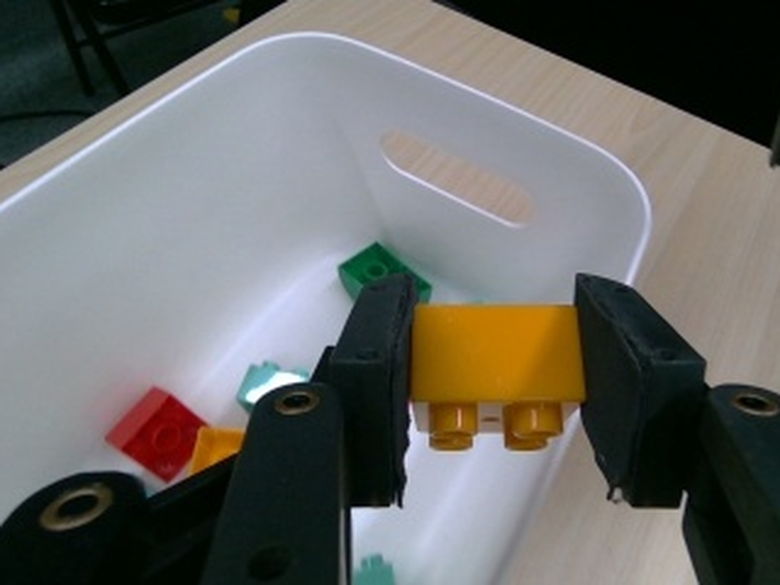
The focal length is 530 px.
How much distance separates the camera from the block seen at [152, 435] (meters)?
0.241 m, roughly.
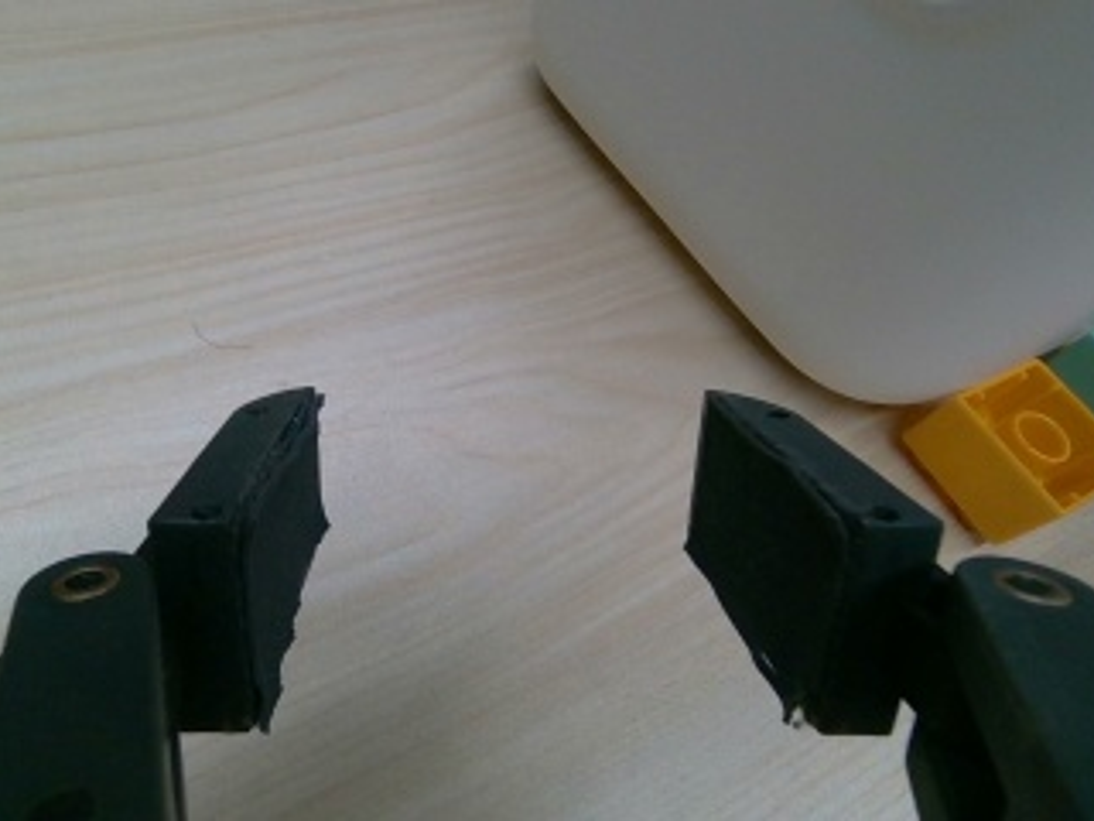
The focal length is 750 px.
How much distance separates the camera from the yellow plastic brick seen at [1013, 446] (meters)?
0.164 m, roughly.
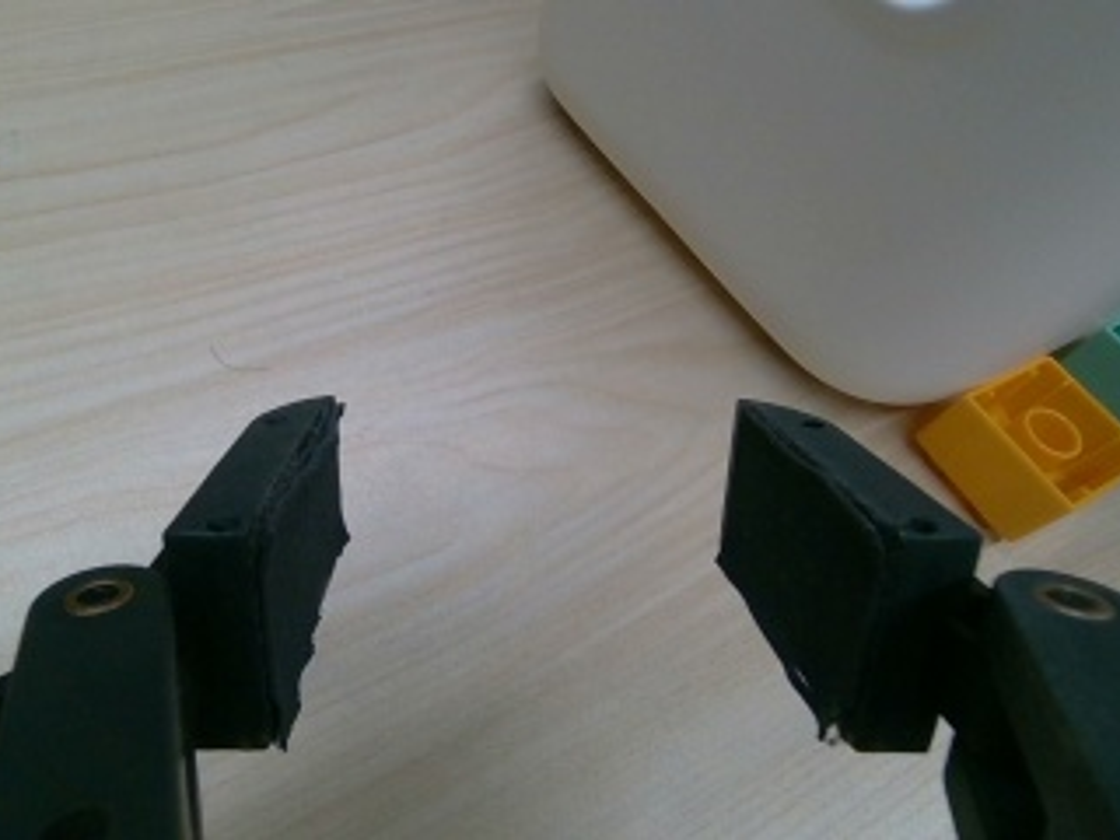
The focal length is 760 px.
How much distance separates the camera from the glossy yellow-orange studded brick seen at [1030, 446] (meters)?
0.168 m, roughly.
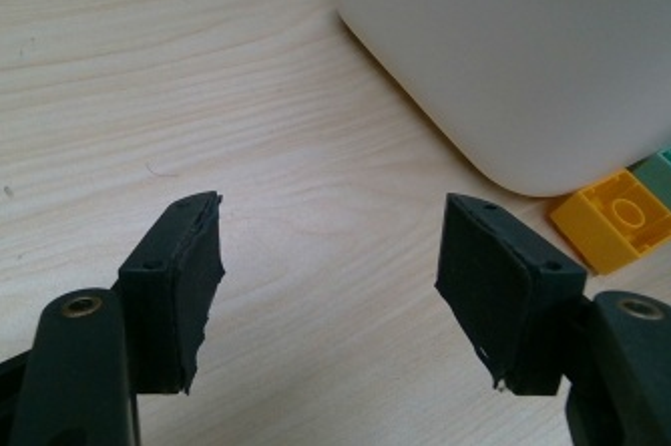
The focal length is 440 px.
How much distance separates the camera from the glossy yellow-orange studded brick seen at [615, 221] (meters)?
0.169 m, roughly.
